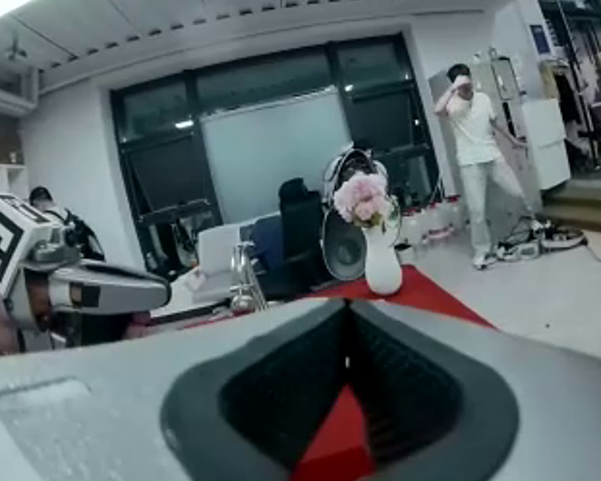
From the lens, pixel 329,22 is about 242 cm away.
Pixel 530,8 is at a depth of 242 cm.
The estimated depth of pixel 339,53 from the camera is 289 cm.
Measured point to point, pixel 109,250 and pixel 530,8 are 606 cm apart.
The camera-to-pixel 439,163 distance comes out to 305 cm.
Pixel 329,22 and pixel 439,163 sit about 202 cm from each other.
